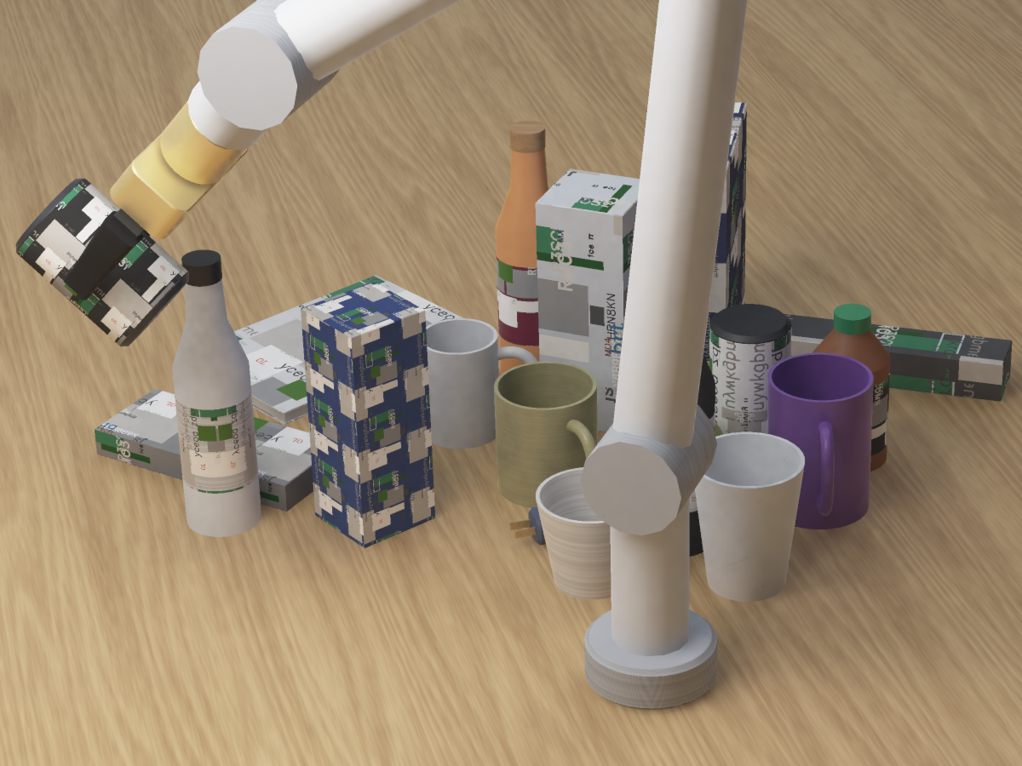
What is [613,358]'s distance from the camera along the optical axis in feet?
7.69

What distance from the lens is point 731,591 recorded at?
2.14 m

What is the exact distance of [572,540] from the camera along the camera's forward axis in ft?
6.96

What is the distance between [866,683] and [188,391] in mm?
568

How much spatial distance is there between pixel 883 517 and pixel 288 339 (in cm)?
58.5

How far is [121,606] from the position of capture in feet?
7.10

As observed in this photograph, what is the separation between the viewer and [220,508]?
2.24 metres

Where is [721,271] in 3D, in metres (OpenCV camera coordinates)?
(0.177, -0.094, 2.378)

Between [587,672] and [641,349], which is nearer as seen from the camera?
[641,349]

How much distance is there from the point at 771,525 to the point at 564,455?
0.22 metres

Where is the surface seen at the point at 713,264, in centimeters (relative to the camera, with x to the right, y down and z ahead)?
(13.4, -7.9, 188.5)

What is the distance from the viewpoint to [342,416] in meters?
2.19

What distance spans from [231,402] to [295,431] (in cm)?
15.6

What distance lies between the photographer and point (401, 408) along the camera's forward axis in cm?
219.8

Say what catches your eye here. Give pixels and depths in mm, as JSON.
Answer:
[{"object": "cup", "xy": [749, 514], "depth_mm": 2096}]

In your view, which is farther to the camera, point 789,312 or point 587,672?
point 789,312

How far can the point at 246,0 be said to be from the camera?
130.96 inches

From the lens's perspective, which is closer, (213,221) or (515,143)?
(515,143)
